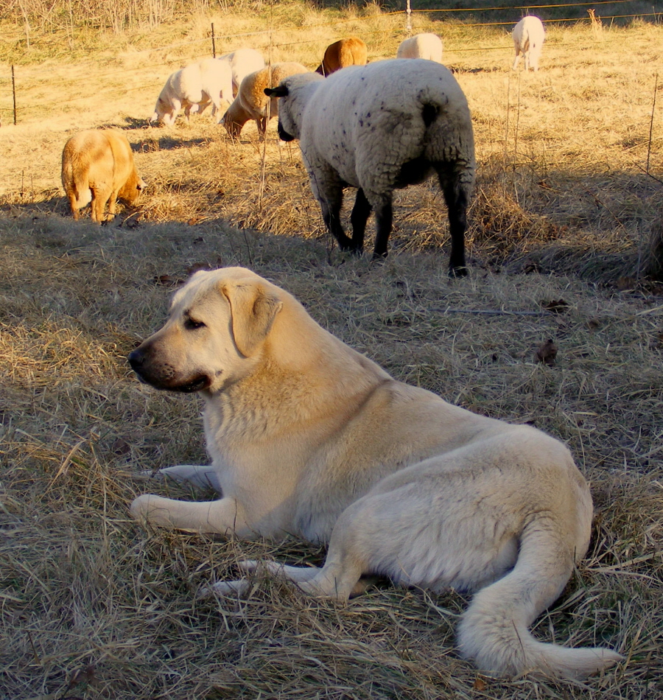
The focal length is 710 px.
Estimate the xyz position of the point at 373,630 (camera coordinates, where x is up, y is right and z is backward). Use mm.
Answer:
(-947, 141, -2395)

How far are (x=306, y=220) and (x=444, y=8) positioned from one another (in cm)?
2366

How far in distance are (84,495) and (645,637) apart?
227cm

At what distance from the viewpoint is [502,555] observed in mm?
2373

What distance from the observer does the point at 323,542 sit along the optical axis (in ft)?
9.31

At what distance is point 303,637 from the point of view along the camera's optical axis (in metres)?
2.26

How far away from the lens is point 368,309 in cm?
548

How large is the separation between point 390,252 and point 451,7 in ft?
81.4

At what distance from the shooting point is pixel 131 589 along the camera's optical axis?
252cm

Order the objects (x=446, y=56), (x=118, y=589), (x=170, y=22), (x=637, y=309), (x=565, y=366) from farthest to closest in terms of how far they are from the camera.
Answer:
(x=170, y=22)
(x=446, y=56)
(x=637, y=309)
(x=565, y=366)
(x=118, y=589)

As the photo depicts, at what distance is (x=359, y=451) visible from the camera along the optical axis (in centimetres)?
287

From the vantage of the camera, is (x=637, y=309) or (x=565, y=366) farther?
(x=637, y=309)

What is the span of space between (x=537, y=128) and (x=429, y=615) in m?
10.3

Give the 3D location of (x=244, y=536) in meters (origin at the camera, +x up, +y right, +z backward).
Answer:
(-0.76, -0.36, -2.88)

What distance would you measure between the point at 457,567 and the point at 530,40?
62.6 feet

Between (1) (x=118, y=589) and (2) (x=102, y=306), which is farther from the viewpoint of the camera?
(2) (x=102, y=306)

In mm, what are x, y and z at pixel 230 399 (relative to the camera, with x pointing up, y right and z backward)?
(-216, -440, -3076)

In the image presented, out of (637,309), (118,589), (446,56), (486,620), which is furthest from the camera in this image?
(446,56)

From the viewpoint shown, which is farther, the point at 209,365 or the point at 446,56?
the point at 446,56

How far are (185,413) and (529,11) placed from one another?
28320mm

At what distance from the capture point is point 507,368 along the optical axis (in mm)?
4430

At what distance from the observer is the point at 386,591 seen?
253 cm

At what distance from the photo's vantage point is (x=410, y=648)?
2.25m
